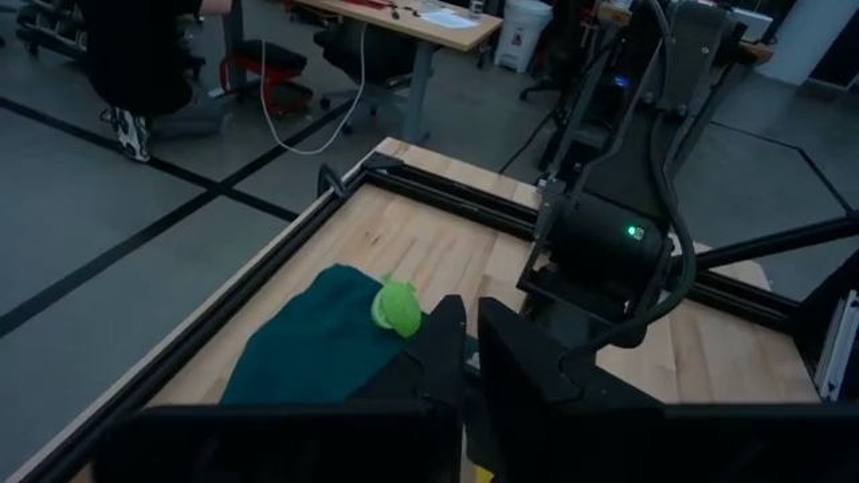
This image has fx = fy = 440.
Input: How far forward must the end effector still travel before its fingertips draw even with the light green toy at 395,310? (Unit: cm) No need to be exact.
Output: 36 cm.
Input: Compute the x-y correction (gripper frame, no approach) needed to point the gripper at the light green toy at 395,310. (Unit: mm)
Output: 55 mm to the left and 190 mm down.
